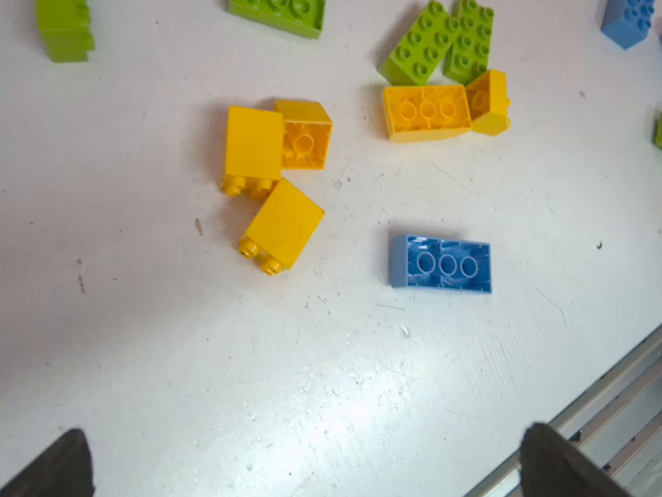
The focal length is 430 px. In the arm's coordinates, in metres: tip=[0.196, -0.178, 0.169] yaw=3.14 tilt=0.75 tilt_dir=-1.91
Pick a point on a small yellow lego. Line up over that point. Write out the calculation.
Small yellow lego: at (277, 235)
Going straight down, the gripper lands at: (213, 376)
Error right in the picture: about 0.030 m
Error up in the picture: about 0.072 m
Picture right, in the arm's axes = (cos(yaw), sin(yaw)) = (cos(3.14), sin(3.14)) = (-1.000, 0.002)
Picture up, in the arm's axes = (-sin(yaw), cos(yaw)) = (-0.002, -1.000)
Move = error right * picture right + error up * picture up = 0.030 * (-1.000, 0.002) + 0.072 * (-0.002, -1.000) = (-0.030, -0.072) m
Target = tip + move = (0.196, -0.178) + (-0.030, -0.072) = (0.166, -0.250) m
Distance to move = sqrt((-0.030)^2 + (-0.072)^2) = 0.078 m
Already lined up (within 0.02 m)? 0.078 >= 0.02, so no
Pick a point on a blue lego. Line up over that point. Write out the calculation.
Blue lego: at (448, 264)
Going straight down, the gripper lands at: (213, 376)
Error right in the picture: about 0.149 m
Error up in the picture: about 0.061 m
Picture right, in the arm's axes = (cos(yaw), sin(yaw)) = (cos(3.14), sin(3.14)) = (-1.000, 0.002)
Picture up, in the arm's axes = (-sin(yaw), cos(yaw)) = (-0.002, -1.000)
Move = error right * picture right + error up * picture up = 0.149 * (-1.000, 0.002) + 0.061 * (-0.002, -1.000) = (-0.149, -0.061) m
Target = tip + move = (0.196, -0.178) + (-0.149, -0.061) = (0.047, -0.239) m
Distance to move = sqrt((-0.149)^2 + (-0.061)^2) = 0.161 m
Already lined up (within 0.02 m)? 0.161 >= 0.02, so no
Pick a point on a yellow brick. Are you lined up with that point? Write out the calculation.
Yellow brick: at (427, 112)
Going straight down, the gripper lands at: (213, 376)
Error right in the picture: about 0.141 m
Error up in the picture: about 0.161 m
Picture right, in the arm's axes = (cos(yaw), sin(yaw)) = (cos(3.14), sin(3.14)) = (-1.000, 0.002)
Picture up, in the arm's axes = (-sin(yaw), cos(yaw)) = (-0.002, -1.000)
Move = error right * picture right + error up * picture up = 0.141 * (-1.000, 0.002) + 0.161 * (-0.002, -1.000) = (-0.141, -0.161) m
Target = tip + move = (0.196, -0.178) + (-0.141, -0.161) = (0.055, -0.339) m
Distance to move = sqrt((-0.141)^2 + (-0.161)^2) = 0.214 m
Lined up (within 0.02 m)? 0.214 >= 0.02, so no
